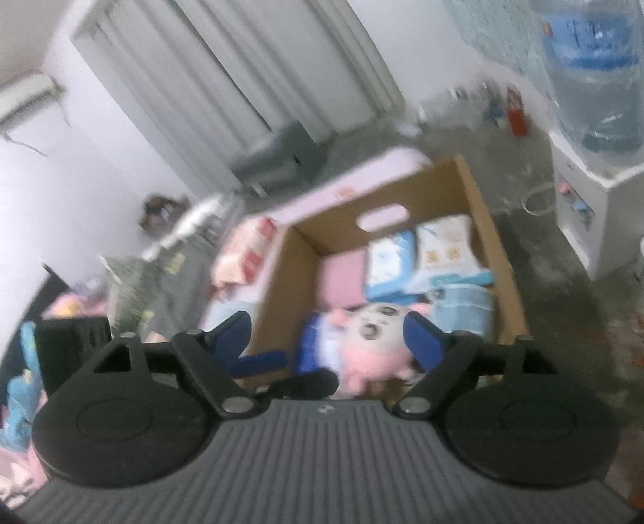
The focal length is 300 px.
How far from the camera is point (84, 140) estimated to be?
213.9 centimetres

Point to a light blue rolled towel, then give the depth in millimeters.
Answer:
(463, 306), 281 millimeters

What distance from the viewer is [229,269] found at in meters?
0.656

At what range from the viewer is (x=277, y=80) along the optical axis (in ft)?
7.024

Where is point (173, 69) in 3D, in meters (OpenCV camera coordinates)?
(-1.374, -1.586, 2.088)

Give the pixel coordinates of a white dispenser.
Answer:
(595, 218)

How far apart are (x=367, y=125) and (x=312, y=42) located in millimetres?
807

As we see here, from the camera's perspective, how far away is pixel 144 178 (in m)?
2.593

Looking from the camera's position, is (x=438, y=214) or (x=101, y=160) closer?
(x=438, y=214)

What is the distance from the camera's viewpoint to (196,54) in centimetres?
200.3

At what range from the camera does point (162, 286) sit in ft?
2.279

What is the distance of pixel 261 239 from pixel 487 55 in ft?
4.846

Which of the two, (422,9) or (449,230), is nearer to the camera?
(449,230)

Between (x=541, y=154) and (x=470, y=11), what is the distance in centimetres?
79.0

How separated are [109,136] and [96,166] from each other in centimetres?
32.2

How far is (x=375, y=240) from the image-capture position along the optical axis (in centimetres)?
47.2

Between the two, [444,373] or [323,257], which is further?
[323,257]

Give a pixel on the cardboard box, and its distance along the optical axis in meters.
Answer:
[503, 262], 0.227 meters

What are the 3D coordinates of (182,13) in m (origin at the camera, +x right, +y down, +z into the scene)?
(-1.219, -1.955, 1.726)

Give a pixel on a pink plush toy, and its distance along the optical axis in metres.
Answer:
(374, 335), 0.294 metres

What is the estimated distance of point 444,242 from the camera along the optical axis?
0.366 metres
